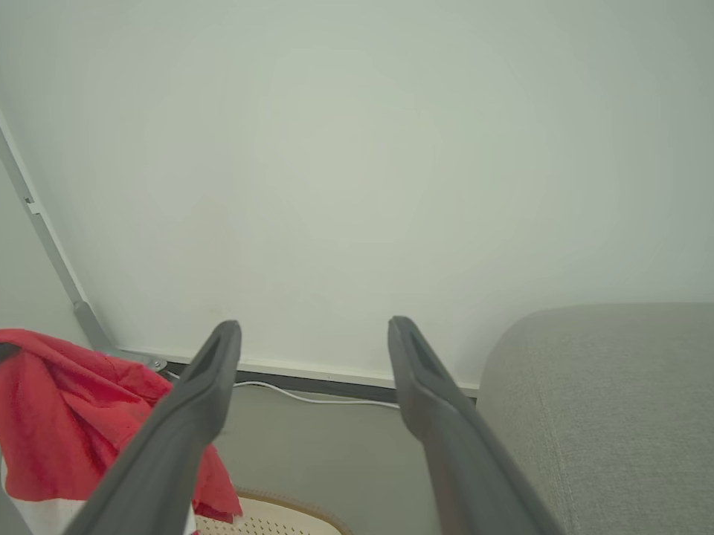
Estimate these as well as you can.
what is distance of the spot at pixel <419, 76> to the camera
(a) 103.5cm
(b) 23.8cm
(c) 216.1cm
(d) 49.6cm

(d) 49.6cm

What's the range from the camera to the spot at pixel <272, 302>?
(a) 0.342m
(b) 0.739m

(b) 0.739m

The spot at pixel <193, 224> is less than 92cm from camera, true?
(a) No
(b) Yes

(b) Yes

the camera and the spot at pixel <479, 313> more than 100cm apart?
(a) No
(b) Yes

(a) No

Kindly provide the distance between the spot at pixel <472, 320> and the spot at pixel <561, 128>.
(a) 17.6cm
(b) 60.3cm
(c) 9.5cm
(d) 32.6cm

(d) 32.6cm

